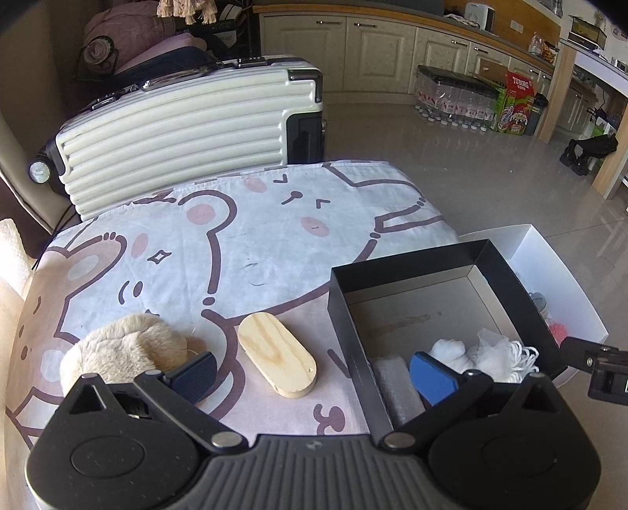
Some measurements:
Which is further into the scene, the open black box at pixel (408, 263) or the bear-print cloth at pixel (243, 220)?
the bear-print cloth

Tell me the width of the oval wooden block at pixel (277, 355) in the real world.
about 4.6cm

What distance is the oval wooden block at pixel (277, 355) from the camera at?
about 26.3cm

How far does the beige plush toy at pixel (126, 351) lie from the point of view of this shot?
about 21.5cm

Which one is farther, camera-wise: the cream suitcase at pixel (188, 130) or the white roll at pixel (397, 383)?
the cream suitcase

